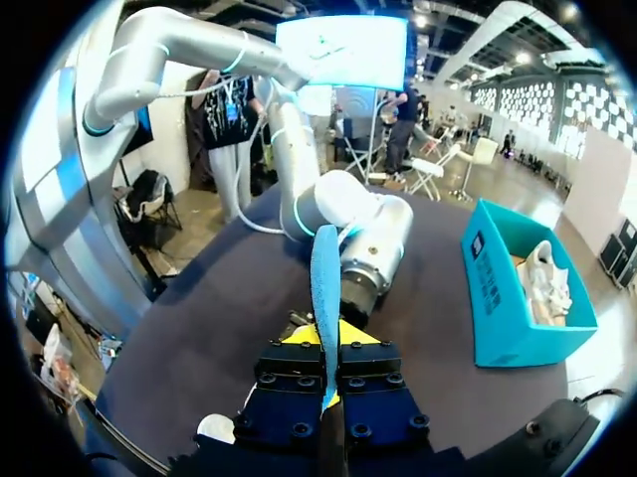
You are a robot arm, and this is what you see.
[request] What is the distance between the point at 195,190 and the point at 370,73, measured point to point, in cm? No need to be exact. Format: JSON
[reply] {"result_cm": 269}
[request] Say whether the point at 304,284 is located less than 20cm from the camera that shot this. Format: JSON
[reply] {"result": false}
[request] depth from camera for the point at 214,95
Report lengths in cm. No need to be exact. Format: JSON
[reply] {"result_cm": 106}
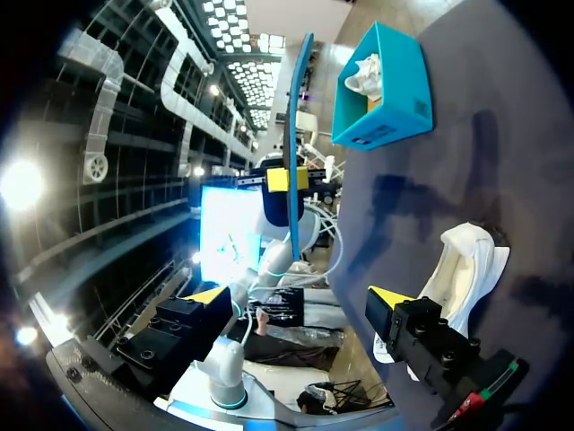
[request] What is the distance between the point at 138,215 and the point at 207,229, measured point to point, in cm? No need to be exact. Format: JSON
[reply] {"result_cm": 397}
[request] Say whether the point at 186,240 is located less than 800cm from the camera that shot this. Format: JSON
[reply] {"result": true}
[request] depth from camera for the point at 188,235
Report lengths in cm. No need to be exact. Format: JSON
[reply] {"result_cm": 600}
